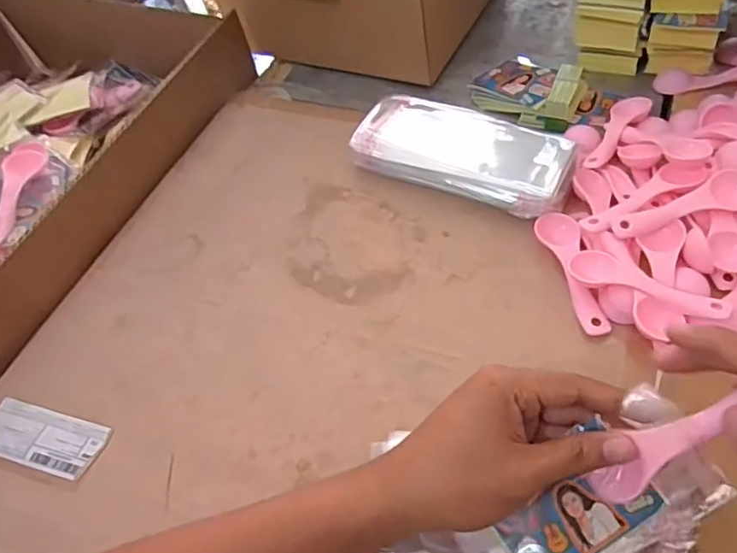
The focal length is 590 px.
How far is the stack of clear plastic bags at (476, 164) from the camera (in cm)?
52.7
